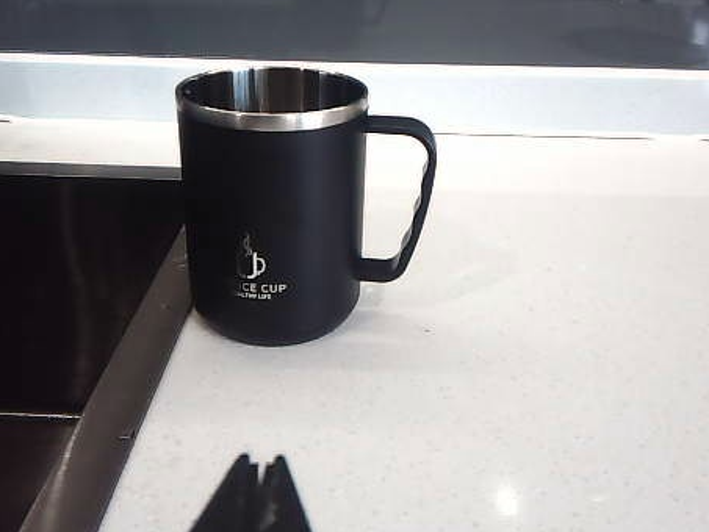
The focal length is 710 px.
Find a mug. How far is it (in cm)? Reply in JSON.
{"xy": [271, 213], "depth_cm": 29.1}
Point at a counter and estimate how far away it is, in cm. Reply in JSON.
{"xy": [604, 352], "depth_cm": 32.1}
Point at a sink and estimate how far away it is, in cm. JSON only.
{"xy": [102, 416], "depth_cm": 27.3}
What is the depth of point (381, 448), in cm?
26.4
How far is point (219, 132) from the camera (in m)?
0.28
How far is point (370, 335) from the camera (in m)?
0.33
